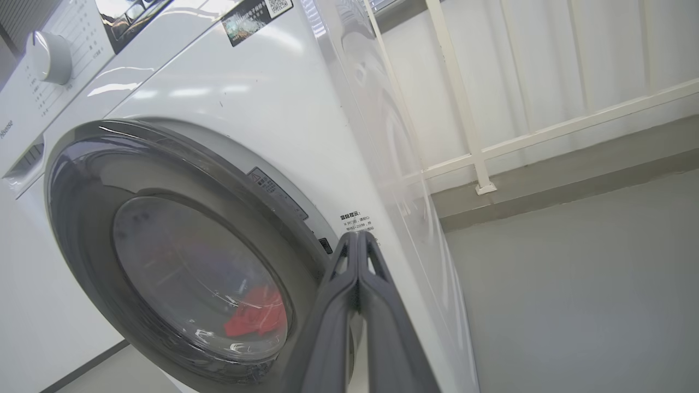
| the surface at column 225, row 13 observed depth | 22.1cm. |
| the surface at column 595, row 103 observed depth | 94.3cm. |
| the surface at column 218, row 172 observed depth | 22.4cm. |
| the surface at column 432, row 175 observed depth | 118.2cm. |
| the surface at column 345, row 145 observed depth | 24.4cm. |
